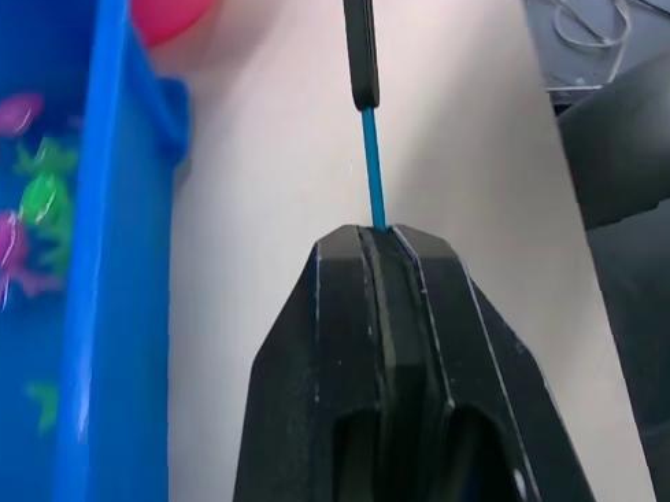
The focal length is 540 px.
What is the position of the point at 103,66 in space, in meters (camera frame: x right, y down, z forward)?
(-0.074, -0.059, 0.175)

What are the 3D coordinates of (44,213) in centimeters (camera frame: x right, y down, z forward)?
(-11.7, -1.5, 21.9)

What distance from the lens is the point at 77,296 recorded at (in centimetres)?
14.5

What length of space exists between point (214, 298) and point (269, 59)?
133mm

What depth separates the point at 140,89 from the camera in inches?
7.81

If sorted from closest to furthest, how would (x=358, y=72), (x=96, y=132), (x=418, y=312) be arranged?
(x=418, y=312)
(x=358, y=72)
(x=96, y=132)

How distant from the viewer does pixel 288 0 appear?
0.974ft

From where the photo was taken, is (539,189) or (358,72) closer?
(358,72)

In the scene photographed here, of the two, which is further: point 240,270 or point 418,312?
point 240,270

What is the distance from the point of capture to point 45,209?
220 mm

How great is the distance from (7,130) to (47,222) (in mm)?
49

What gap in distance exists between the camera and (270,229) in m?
0.238

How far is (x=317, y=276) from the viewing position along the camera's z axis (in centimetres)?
7.0

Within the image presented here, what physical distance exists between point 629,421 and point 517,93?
0.524ft

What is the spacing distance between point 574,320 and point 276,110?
168mm

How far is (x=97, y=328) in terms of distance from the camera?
0.475ft

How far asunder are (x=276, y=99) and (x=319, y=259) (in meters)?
0.214

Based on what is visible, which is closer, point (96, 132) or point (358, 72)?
point (358, 72)

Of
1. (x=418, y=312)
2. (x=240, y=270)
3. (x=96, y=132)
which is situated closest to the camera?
(x=418, y=312)

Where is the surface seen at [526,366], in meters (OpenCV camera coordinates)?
(0.022, 0.013, 0.061)

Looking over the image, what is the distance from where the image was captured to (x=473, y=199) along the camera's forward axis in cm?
24.4

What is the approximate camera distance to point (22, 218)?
0.220m

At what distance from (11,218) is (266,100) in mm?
125
